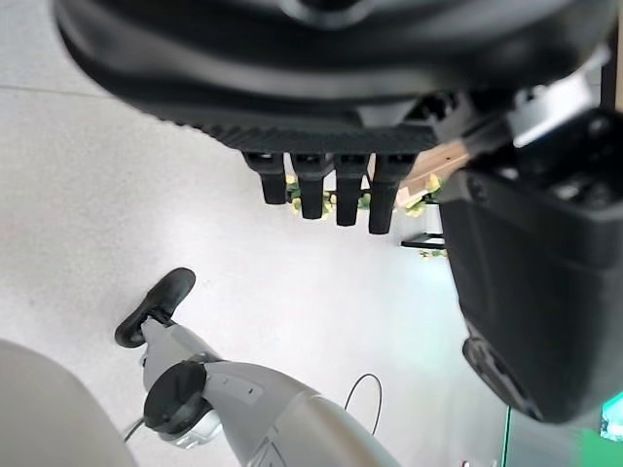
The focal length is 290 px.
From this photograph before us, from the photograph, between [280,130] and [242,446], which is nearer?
[280,130]

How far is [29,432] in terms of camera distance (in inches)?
6.36

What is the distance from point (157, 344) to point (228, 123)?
0.54 meters

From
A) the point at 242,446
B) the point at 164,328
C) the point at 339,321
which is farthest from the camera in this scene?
the point at 339,321

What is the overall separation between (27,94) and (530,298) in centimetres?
69.5

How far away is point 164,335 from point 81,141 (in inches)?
14.47

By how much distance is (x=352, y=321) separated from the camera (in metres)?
1.14

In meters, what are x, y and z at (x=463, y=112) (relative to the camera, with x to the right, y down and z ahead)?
(0.027, -0.026, 0.058)

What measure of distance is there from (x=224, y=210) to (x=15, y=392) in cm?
55.3

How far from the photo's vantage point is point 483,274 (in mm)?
71

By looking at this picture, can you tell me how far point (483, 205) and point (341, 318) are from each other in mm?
1060

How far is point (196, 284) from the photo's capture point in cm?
67.2

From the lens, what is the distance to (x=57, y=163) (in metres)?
0.50

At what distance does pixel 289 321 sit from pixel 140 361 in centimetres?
38.9

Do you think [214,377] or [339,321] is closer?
[214,377]

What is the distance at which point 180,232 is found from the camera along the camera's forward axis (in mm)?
640

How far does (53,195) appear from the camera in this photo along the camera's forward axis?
496 mm

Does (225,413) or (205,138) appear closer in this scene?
(225,413)

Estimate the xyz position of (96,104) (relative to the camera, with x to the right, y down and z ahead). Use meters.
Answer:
(-0.407, -0.247, 0.525)

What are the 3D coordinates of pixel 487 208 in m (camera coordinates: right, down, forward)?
(0.034, -0.007, 0.062)

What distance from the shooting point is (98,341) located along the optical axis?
55.8 centimetres

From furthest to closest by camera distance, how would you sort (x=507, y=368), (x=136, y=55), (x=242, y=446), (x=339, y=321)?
(x=339, y=321) → (x=242, y=446) → (x=507, y=368) → (x=136, y=55)

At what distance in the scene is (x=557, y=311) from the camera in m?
0.06
